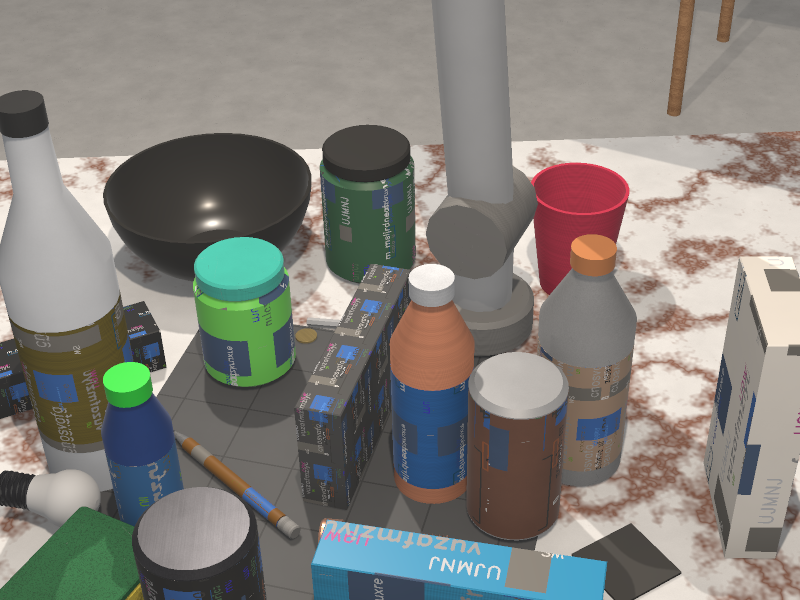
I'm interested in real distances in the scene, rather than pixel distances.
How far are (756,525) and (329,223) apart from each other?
1.481ft

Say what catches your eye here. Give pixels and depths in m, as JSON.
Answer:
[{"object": "cup", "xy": [565, 226], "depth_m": 1.039}, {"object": "pen", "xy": [239, 486], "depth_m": 0.909}]

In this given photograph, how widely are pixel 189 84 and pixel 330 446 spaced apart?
201.0cm

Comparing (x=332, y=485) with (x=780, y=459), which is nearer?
(x=780, y=459)

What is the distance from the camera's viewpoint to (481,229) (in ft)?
3.159

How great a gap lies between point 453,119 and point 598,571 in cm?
34.6

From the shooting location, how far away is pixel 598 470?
0.910 meters

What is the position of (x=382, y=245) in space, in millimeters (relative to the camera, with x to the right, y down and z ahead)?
(-15, -47, 1093)

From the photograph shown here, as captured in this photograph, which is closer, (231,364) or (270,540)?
(270,540)

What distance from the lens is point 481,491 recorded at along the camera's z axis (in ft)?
2.810

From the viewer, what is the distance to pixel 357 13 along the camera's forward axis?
9.923 ft

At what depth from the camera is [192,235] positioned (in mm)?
1184

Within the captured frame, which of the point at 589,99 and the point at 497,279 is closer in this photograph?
the point at 497,279

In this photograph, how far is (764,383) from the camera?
2.512ft

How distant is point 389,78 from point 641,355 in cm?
180.9

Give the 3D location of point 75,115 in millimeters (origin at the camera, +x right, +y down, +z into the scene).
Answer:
(-684, -389, 2647)

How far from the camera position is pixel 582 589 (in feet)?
2.563

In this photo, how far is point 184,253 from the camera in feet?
3.456
